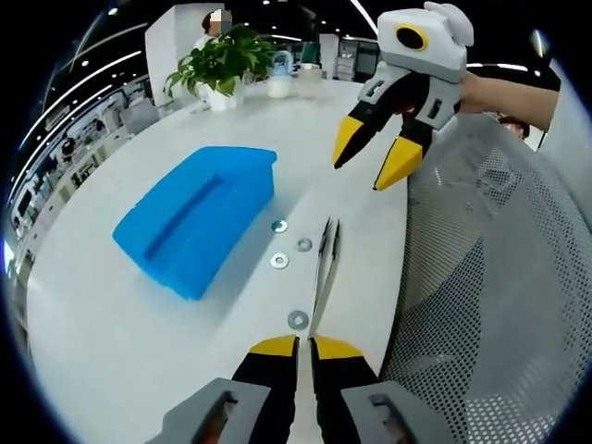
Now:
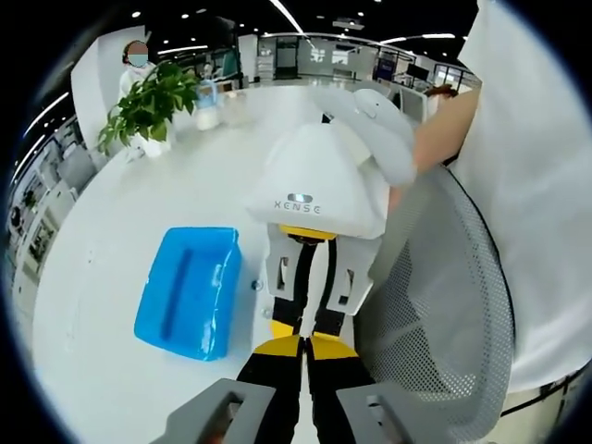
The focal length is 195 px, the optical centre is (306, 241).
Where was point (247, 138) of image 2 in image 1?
[316, 108]
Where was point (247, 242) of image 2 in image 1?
[283, 181]
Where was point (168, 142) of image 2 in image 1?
[235, 100]
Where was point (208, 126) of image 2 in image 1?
[278, 94]
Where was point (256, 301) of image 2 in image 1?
[270, 243]
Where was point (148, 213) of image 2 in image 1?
[193, 148]
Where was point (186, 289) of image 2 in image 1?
[195, 213]
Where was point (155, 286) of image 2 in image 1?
[161, 195]
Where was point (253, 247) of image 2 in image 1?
[289, 188]
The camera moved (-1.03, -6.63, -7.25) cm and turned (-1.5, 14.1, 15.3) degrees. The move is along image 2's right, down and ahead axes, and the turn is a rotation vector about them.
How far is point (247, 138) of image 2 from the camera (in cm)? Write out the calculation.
Match in image 1: (316, 108)
Lens distortion: too large to triangulate
Depth ≈ 53.0 cm
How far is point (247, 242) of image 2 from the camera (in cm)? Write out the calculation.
Match in image 1: (283, 181)
Lens distortion: small
With the camera's turn undone = (283, 181) rotated by (1.5, -14.1, -15.3) degrees = (214, 186)
Disparity in y = 186 − 242 = -56 px
Pixels from centre = 186 − 241 = -55 px
Depth = (focal length × move down − pixels from centre × move ahead) / disparity = (195 × (-6.63) − (-55) × (-7.25)) / (-56) = (-1292.85 − 398.75) / (-56) = -1691.6 / (-56) = 30.2 cm
